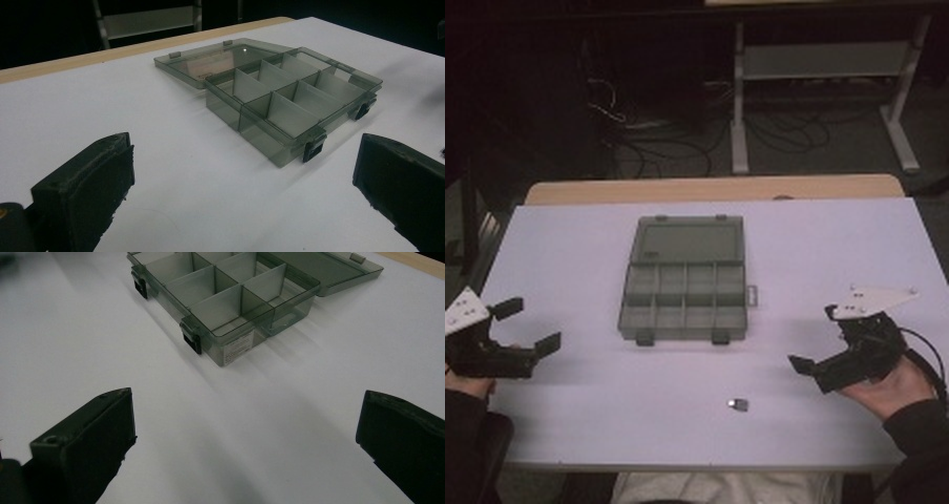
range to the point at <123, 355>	235 millimeters
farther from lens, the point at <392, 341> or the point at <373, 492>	The point at <392, 341>
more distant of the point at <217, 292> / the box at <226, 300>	The point at <217, 292>
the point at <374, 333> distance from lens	244 millimeters
